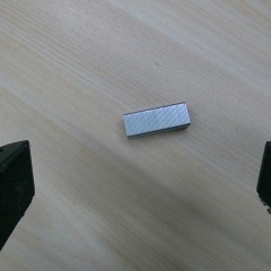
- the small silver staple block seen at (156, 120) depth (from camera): 12.8cm
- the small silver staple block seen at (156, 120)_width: 1.3cm
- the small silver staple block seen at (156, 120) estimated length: 3.5cm
